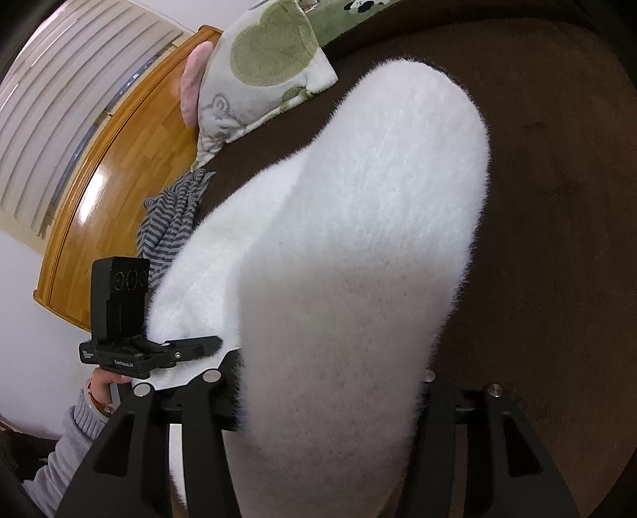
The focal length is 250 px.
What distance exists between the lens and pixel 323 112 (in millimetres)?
350

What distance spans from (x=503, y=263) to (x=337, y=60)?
0.580m

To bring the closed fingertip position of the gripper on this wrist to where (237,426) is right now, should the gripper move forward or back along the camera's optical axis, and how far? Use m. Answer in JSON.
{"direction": "back", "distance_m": 0.063}

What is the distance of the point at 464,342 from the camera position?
11.6cm

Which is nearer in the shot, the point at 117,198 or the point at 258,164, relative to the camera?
the point at 258,164

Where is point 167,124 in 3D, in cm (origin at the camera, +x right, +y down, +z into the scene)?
(-62.0, -58.1, 74.5)

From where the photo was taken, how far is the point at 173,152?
2.585 ft

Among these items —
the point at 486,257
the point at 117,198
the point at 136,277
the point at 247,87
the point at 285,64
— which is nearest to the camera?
the point at 486,257

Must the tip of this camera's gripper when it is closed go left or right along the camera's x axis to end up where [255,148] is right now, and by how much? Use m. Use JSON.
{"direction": "left", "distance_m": 0.136}

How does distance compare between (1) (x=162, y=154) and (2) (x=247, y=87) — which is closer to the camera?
(2) (x=247, y=87)

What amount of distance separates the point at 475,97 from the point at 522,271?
7.62 inches

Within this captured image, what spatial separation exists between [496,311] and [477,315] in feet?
0.041

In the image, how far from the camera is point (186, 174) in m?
0.712

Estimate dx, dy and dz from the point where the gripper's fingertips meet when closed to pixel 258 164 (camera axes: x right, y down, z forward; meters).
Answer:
(-0.110, -0.224, 0.290)

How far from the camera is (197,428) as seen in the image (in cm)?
5.2

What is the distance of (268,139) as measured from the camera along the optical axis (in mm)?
449

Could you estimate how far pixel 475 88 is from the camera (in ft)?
0.561

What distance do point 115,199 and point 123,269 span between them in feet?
2.653

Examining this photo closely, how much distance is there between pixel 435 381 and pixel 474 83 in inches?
11.76

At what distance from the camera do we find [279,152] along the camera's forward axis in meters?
0.386

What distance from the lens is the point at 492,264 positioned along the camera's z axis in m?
0.121

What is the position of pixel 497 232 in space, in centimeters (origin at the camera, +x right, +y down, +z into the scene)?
(11.4, -2.1, 12.4)

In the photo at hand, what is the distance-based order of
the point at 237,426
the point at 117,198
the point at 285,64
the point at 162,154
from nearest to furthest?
1. the point at 237,426
2. the point at 285,64
3. the point at 117,198
4. the point at 162,154

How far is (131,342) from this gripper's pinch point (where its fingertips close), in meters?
0.183

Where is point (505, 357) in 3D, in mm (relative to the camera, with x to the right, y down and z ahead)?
(101, 49, 96)

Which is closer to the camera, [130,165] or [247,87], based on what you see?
[247,87]

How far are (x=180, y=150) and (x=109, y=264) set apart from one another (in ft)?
2.871
